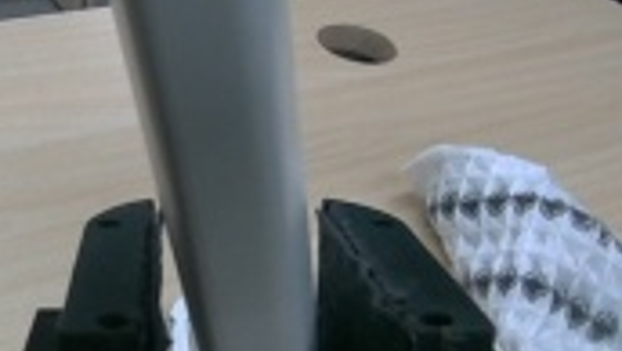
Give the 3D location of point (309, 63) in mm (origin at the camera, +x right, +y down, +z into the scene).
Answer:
(-3, -64, 462)

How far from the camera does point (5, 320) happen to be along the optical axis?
0.261 metres

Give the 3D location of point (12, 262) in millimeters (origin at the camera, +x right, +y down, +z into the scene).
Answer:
(-113, 33, 284)

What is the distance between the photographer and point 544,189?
0.313m

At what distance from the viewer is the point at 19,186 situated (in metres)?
0.319

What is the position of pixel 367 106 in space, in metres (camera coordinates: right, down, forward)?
(0.028, -0.036, 0.435)

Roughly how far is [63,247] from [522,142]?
0.254m

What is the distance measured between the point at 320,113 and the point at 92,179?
135mm

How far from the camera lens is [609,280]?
0.299 metres

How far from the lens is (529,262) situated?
29.8 cm

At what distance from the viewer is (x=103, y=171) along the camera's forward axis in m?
0.341

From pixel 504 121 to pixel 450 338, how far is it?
391 millimetres

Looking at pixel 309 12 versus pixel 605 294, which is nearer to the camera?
pixel 605 294

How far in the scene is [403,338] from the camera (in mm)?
77

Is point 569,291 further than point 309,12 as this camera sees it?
No

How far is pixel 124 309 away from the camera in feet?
0.249

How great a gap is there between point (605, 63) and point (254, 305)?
1.675 ft

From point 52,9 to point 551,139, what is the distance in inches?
63.88

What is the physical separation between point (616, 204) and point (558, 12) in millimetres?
231

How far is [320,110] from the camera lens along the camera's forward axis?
422 millimetres
